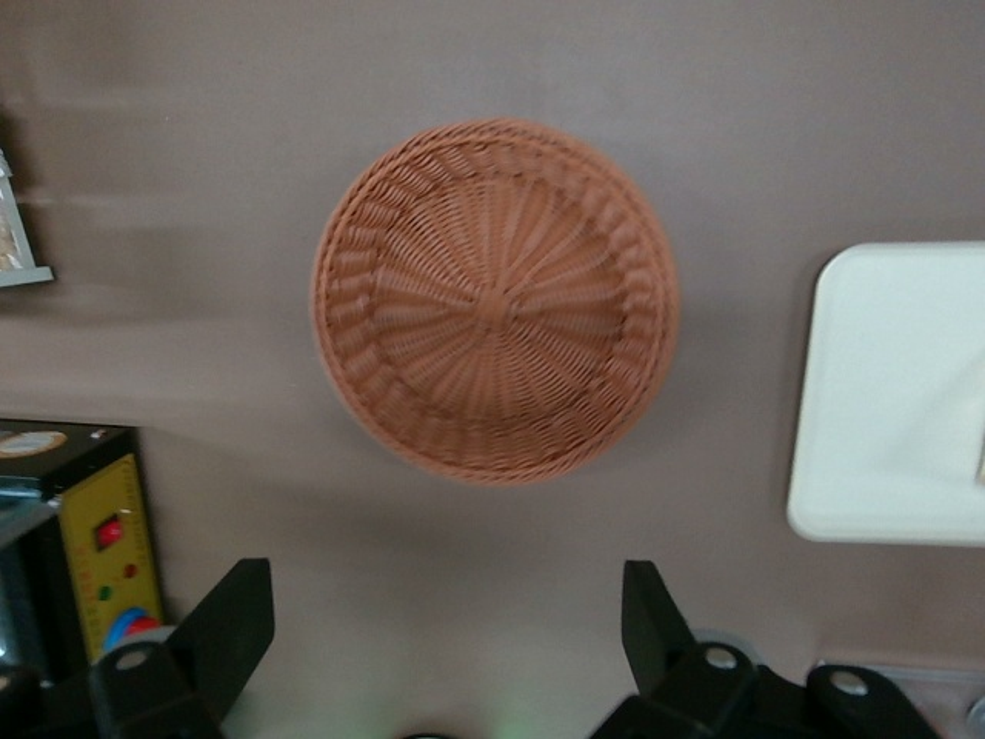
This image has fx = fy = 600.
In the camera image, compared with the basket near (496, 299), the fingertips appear lower.
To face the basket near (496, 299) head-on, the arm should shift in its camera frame up.
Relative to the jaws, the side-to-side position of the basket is 0.5 inches to the right.
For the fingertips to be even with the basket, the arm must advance 14.2 inches.
